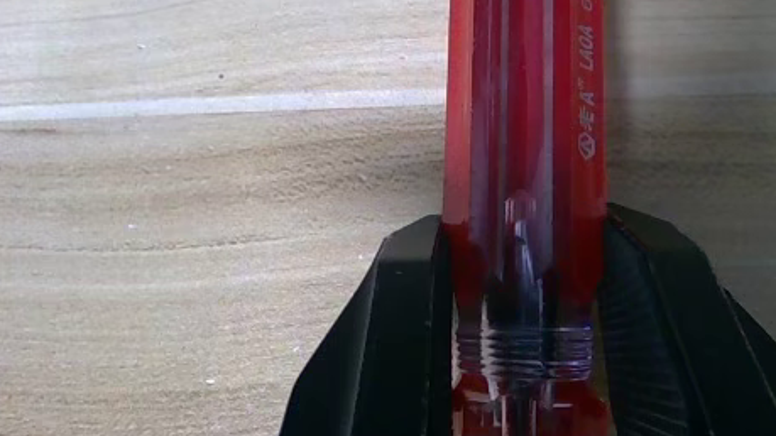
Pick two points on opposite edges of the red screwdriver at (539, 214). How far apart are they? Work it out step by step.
Physical span ≈ 2.2 cm
Edges: (443, 216), (604, 214)
Span in the image = √((604 − 443)² + (216 − 214)²) = 161 px
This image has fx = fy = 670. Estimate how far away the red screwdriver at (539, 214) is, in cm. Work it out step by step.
Distance = focal length × physical span ÷ span in the image = 670 × 2.2 ÷ 161 = 9.2 cm
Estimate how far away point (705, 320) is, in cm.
6.8
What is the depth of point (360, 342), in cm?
6.9
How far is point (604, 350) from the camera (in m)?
0.094
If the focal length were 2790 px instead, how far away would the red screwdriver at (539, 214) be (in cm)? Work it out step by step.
Distance = focal length × physical span ÷ span in the image = 2790 × 2.2 ÷ 161 = 38.1 cm
